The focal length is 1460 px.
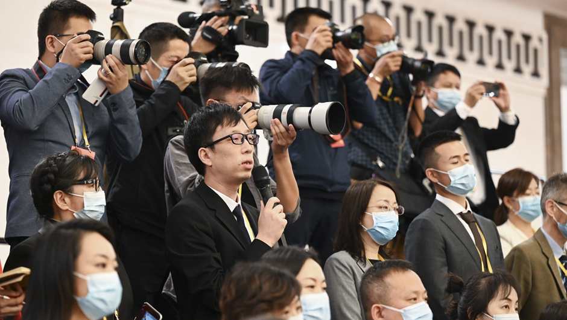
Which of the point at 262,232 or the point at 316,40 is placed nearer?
the point at 262,232

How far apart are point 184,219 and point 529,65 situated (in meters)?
11.1

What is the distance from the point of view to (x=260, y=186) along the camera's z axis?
5.48 m

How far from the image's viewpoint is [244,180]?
5.27m

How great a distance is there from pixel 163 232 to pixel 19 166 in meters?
0.92

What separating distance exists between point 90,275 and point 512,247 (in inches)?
164

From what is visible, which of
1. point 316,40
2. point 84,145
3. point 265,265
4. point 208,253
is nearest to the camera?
point 265,265

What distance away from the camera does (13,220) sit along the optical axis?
537 cm

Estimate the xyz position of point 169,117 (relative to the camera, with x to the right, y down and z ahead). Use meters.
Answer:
(-0.52, -0.19, 6.61)

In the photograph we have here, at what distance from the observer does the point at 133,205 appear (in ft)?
20.6

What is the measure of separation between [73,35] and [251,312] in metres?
2.34

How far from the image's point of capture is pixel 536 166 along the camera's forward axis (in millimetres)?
15477

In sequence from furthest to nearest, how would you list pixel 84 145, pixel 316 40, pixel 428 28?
pixel 428 28 → pixel 316 40 → pixel 84 145

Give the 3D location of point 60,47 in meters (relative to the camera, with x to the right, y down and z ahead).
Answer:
(-0.90, -0.45, 5.86)

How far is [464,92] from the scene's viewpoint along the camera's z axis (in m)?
14.6

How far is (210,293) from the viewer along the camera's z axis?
4719 mm

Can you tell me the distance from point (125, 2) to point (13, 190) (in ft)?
6.56

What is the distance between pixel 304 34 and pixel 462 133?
4.95ft

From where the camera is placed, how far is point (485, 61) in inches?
592

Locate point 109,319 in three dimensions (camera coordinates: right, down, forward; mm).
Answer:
(-568, 521, 4766)

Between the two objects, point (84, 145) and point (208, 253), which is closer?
point (208, 253)

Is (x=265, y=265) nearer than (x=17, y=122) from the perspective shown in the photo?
Yes

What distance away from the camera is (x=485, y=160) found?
29.0ft
